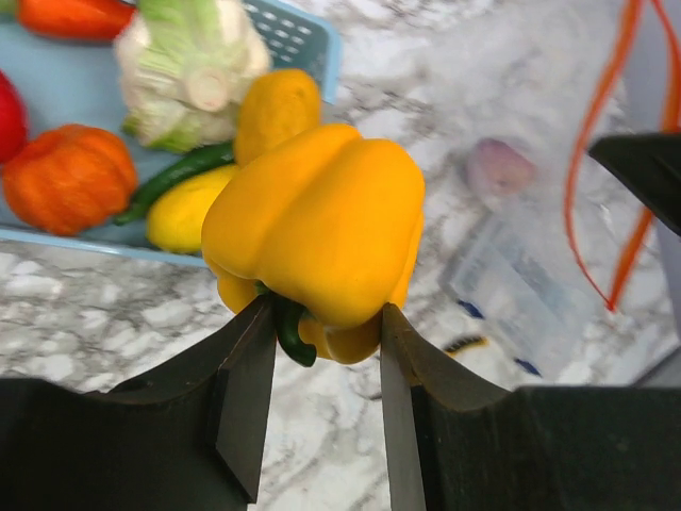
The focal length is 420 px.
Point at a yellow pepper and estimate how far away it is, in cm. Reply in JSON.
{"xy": [315, 226], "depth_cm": 13.2}
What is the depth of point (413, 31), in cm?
47.1
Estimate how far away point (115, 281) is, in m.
0.34
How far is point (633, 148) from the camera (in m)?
0.27
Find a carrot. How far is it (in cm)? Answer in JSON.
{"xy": [90, 20], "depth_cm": 30.5}
